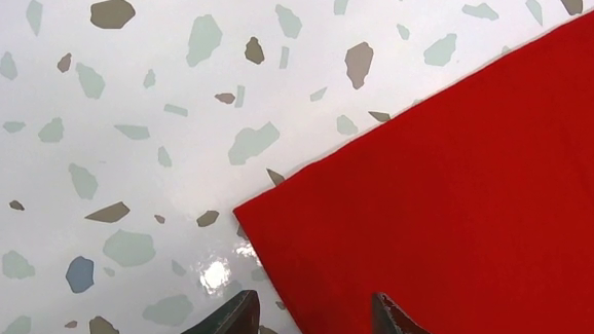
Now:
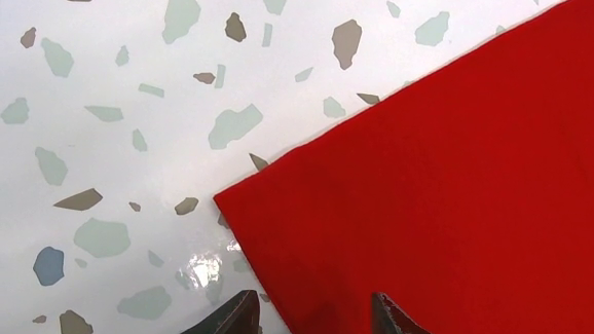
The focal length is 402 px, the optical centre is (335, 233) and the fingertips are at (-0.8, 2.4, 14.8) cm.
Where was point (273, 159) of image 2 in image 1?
[289, 174]
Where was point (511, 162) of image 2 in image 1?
[515, 175]
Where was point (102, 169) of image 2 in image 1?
[129, 183]
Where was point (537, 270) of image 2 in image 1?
[541, 278]
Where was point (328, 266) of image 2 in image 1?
[340, 275]
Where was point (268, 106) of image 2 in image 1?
[285, 124]
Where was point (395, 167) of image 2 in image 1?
[405, 180]
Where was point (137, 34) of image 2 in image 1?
[163, 58]
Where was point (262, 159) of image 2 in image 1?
[279, 174]
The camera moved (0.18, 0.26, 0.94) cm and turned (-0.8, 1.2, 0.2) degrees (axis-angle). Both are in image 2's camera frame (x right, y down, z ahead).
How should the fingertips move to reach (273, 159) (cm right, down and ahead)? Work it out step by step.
Match in image 1: (289, 174)
Lens distortion: small
With the camera's turn undone = (289, 174) rotated by (0.8, -1.2, -0.2) degrees = (280, 168)
Shift in y = 168 - 159 = 9 px, too small to triangulate
Depth ≈ 17.5 cm
Right of the camera = (x - centre x) * depth / focal length = (273 - 335) * 17.5 / 402 = -2.7 cm
Down from the camera = (y - centre y) * depth / focal length = (159 - 233) * 17.5 / 402 = -3.2 cm
Offset = (right, down, depth) - fingertips = (-2.7, -3.2, 17.5) - (-0.8, 2.4, 14.8) = (-1.9, -5.6, 2.7) cm
Between the fingers? no
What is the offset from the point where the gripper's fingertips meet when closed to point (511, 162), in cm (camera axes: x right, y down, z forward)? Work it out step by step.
Match in image 1: (515, 175)
Lens distortion: small
With the camera's turn undone = (515, 175) rotated by (0.8, -1.2, -0.2) degrees = (505, 169)
Shift in y = 169 - 162 = 7 px, too small to triangulate
Depth ≈ 18.8 cm
Right of the camera = (x - centre x) * depth / focal length = (511 - 335) * 18.8 / 402 = 8.2 cm
Down from the camera = (y - centre y) * depth / focal length = (162 - 233) * 18.8 / 402 = -3.3 cm
Offset = (right, down, depth) - fingertips = (8.2, -3.3, 18.8) - (-0.8, 2.4, 14.8) = (9.0, -5.7, 4.0) cm
Between the fingers? no
